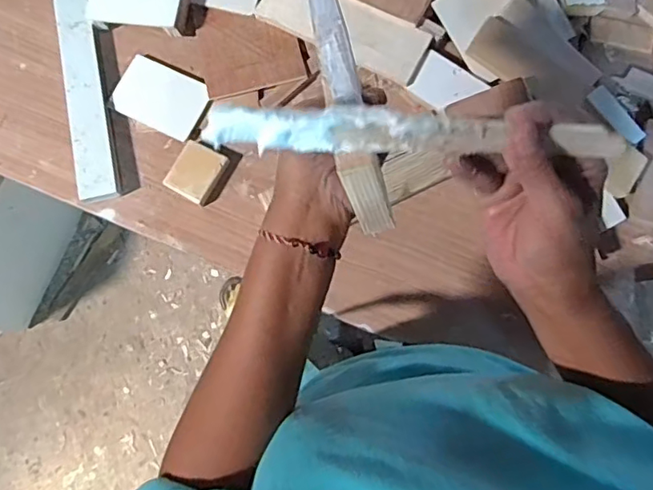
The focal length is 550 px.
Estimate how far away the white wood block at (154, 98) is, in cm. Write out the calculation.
Edge pixels: (120, 79), (203, 117)
Physical span ≈ 10.8 cm
Span in the image = sqrt((203 - 120)^2 + (117 - 79)^2) = 91 px
Depth = focal length * physical span / span in the image = 550 * 10.8 / 91 = 65.3 cm
